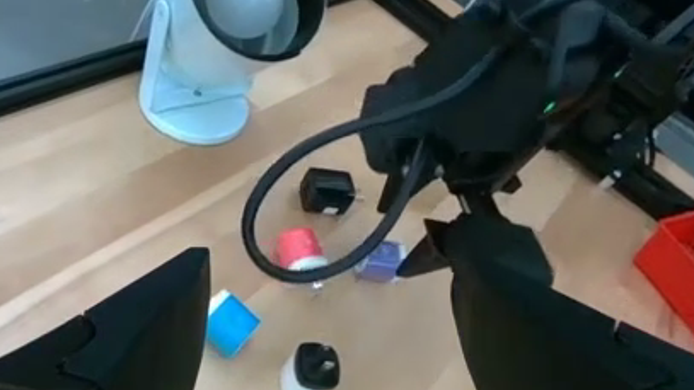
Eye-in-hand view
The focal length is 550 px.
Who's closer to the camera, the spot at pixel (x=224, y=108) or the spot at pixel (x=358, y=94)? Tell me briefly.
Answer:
The spot at pixel (x=224, y=108) is the nearer one.
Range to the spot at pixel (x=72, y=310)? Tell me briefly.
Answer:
It's 34.4cm away.
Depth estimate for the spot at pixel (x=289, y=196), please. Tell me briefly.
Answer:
Roughly 49.7cm from the viewpoint.
